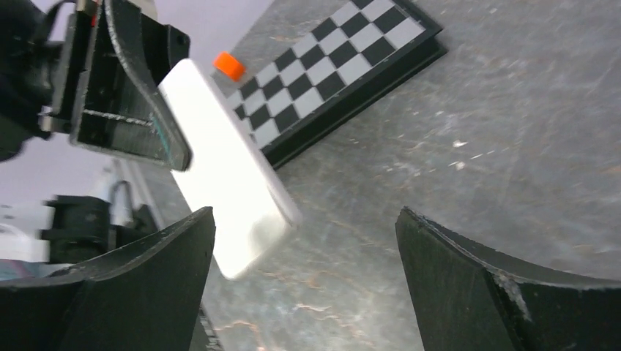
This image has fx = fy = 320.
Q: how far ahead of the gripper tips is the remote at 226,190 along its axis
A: The remote at 226,190: 2.4 cm.
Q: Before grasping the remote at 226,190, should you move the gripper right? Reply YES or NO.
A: NO
